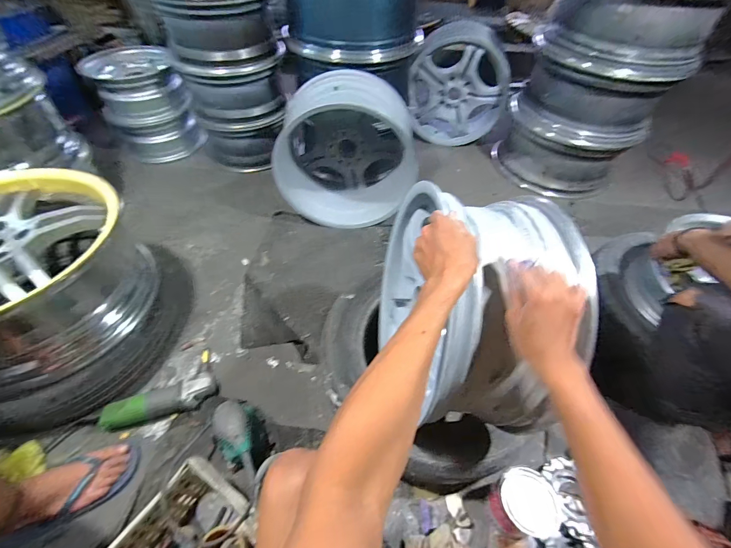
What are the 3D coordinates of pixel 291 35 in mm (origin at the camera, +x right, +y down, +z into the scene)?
(-260, -839, 1144)

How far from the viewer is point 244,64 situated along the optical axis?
1.21 metres

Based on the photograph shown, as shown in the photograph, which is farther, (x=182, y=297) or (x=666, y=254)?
(x=182, y=297)

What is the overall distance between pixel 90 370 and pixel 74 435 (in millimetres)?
183

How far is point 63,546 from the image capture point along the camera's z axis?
66.5 cm

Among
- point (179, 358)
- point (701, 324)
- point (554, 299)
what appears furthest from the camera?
point (179, 358)

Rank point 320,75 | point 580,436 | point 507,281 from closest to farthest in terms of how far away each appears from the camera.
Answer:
point 580,436 → point 507,281 → point 320,75

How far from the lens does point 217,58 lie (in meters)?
1.19

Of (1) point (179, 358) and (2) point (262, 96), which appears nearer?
(1) point (179, 358)

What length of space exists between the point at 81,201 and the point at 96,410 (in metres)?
0.51

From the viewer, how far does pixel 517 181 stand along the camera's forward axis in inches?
56.38

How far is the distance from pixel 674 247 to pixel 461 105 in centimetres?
102.9

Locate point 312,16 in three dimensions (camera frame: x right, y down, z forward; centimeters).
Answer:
(-17.8, -86.9, 109.7)

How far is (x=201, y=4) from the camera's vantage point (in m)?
1.06

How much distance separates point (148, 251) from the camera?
0.92 m

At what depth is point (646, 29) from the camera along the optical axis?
35.19 inches

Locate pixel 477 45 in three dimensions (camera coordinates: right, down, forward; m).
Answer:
(0.431, -0.885, 1.260)

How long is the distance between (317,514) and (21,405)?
34.18 inches

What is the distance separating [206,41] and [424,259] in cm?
125.0

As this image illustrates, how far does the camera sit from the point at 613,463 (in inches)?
12.84

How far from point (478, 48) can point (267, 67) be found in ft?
2.67

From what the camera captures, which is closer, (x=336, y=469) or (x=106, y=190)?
(x=336, y=469)

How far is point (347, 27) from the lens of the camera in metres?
1.09
